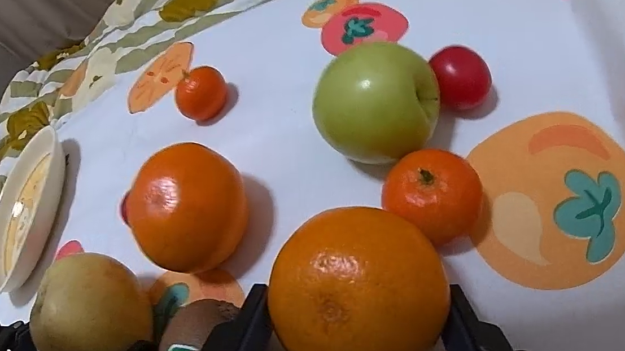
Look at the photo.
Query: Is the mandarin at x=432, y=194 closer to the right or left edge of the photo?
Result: right
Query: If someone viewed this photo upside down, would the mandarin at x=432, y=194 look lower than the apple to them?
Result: no
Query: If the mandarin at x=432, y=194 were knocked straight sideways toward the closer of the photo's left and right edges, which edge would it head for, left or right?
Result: right
